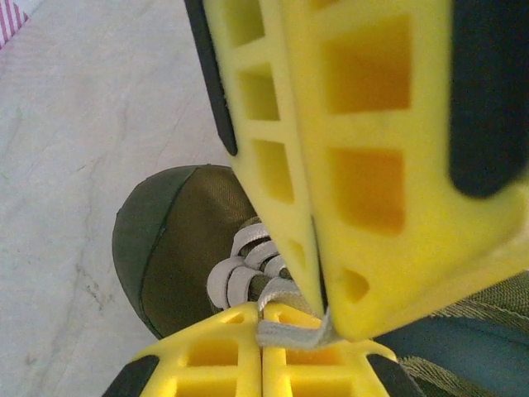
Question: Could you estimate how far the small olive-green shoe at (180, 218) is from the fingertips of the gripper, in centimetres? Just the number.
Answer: 9

